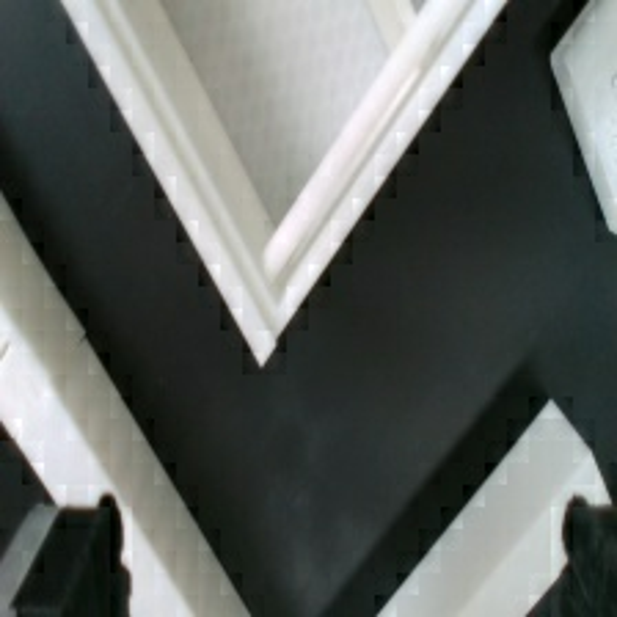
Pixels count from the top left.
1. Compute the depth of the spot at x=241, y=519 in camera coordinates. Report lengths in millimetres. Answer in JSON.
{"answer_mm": 207}
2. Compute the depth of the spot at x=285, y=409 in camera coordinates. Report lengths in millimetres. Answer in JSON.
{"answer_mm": 199}
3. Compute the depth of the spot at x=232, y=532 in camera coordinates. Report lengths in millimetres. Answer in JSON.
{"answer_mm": 208}
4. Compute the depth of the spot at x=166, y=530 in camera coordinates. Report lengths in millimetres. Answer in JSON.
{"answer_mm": 188}
